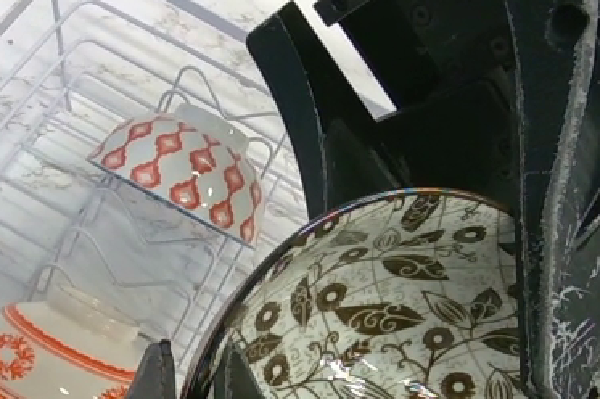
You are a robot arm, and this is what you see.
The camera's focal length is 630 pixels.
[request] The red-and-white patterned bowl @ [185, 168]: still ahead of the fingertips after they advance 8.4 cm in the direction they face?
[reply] yes
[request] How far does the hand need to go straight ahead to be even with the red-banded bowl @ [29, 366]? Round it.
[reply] 7 cm
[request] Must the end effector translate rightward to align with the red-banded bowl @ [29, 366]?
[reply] no
